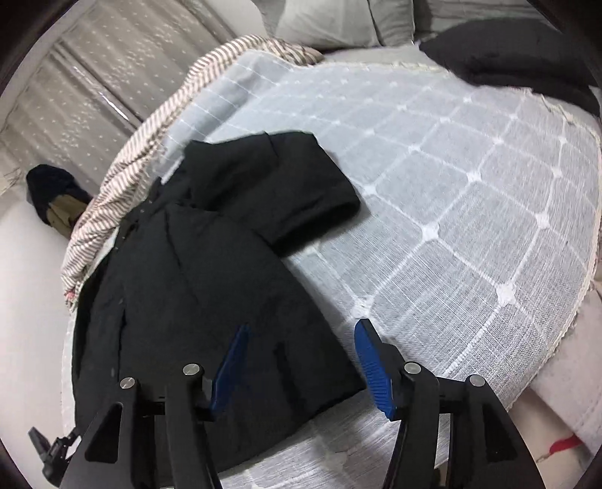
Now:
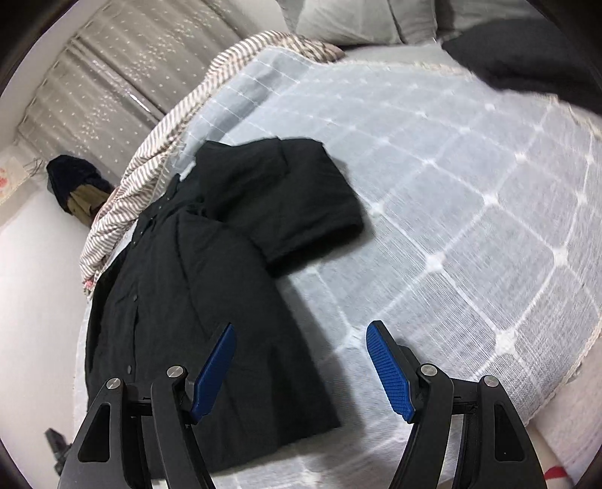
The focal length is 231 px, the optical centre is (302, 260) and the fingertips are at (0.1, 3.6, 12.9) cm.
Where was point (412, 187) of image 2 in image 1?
[401, 170]
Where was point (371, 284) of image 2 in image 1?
[372, 256]
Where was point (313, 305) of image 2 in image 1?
[317, 282]
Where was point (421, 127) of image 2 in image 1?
[404, 119]
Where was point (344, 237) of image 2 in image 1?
[340, 218]
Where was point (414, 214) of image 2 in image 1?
[406, 193]
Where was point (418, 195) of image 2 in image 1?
[407, 176]
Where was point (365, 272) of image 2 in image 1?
[364, 246]
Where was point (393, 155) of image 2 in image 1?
[379, 143]
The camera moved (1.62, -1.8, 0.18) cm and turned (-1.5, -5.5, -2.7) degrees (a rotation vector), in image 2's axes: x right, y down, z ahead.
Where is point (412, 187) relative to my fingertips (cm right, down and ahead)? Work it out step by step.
Same point in image 1: (401, 170)
Lens distortion: too large to triangulate
Depth by eye ≈ 15.1 cm
Right of the camera ≈ 8.2 cm
Down from the camera ≈ -5.5 cm
Offset = (right, down, depth) − fingertips = (8.2, -5.5, 15.1) − (0.1, 3.6, 12.9) = (8.1, -9.1, 2.2) cm
Between the fingers? no
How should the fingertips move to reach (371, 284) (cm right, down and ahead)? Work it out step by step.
Same point in image 1: (372, 256)
Lens distortion: small
Without the rotation = (372, 256) rotated by (1.5, 5.5, 2.7) degrees = (397, 254)
Parallax in y = 254 − 284 = -30 px
Pixels from centre = 254 − 260 = -6 px
Depth = (focal length × move down − pixels from centre × move ahead) ÷ parallax = (231 × (-1.8) − (-6) × 0.18) ÷ (-30) = (-415.8 − (-1.08)) ÷ (-30) = -414.72 ÷ (-30) = 13.8 cm
Right of the camera ≈ 4.3 cm
Down from the camera ≈ 1.4 cm
Offset = (right, down, depth) − fingertips = (4.3, 1.4, 13.8) − (0.1, 3.6, 12.9) = (4.2, -2.2, 0.9) cm
Between the fingers? no
